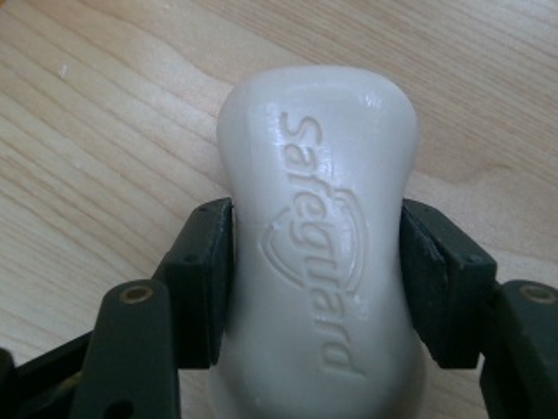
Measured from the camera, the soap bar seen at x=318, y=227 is 8.0 centimetres away.
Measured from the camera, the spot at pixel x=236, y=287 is 8.6 centimetres away.
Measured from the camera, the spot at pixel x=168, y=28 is 12.3 centimetres away.
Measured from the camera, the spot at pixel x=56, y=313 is 10.9 centimetres away.
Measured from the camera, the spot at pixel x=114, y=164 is 11.6 centimetres away.
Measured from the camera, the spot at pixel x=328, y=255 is 7.9 centimetres away.
